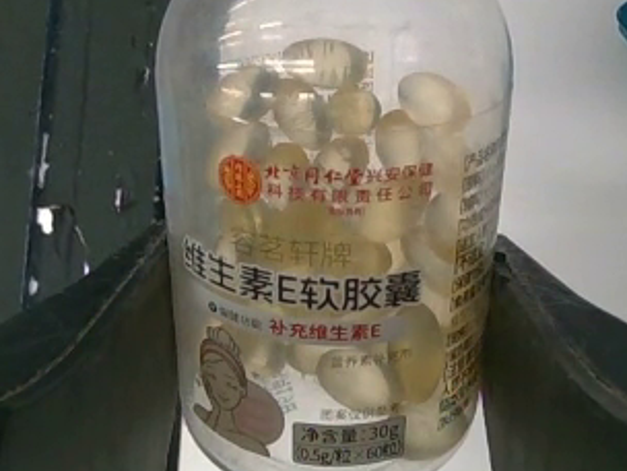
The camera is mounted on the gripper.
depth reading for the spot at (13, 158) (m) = 0.367
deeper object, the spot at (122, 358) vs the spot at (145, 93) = spot at (145, 93)
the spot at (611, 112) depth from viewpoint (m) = 0.288
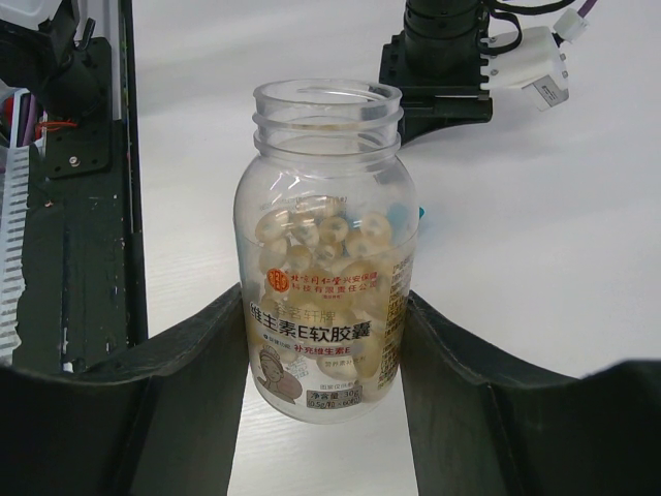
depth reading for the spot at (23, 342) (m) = 0.371
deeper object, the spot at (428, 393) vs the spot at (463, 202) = spot at (463, 202)
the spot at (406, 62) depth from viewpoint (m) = 0.349
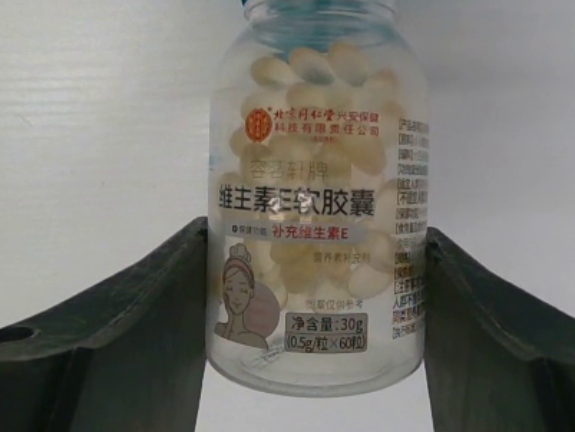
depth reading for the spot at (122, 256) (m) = 0.230
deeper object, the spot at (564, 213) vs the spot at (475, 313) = spot at (564, 213)
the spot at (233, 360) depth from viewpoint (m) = 0.115
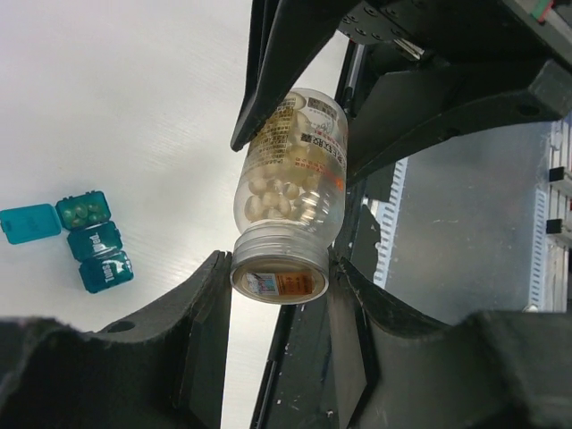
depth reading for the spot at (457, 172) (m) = 0.580
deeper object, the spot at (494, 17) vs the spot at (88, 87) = spot at (88, 87)
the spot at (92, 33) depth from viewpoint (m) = 0.348
